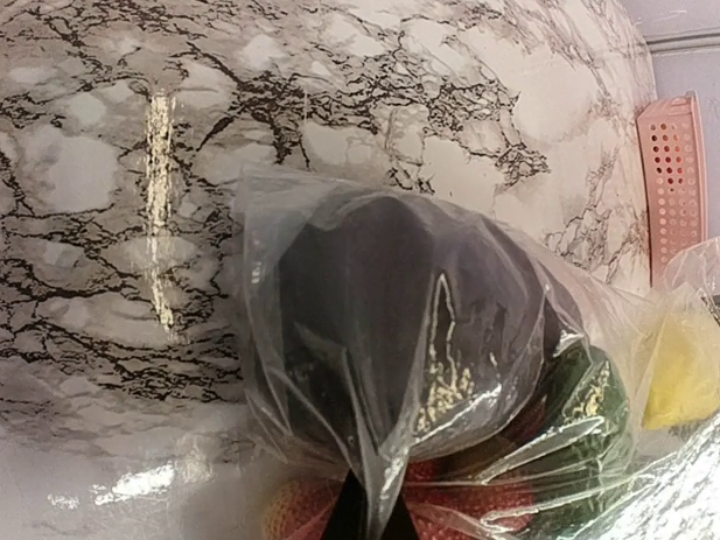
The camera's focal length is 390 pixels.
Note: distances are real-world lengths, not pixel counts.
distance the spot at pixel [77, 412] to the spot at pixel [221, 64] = 11.2 cm
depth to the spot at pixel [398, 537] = 6.0 cm
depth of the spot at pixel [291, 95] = 12.2 cm
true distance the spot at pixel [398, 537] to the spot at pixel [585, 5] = 46.2 cm
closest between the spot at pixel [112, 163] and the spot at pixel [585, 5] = The spot at pixel [112, 163]
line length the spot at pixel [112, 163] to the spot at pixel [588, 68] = 38.0 cm
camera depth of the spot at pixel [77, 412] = 8.7 cm
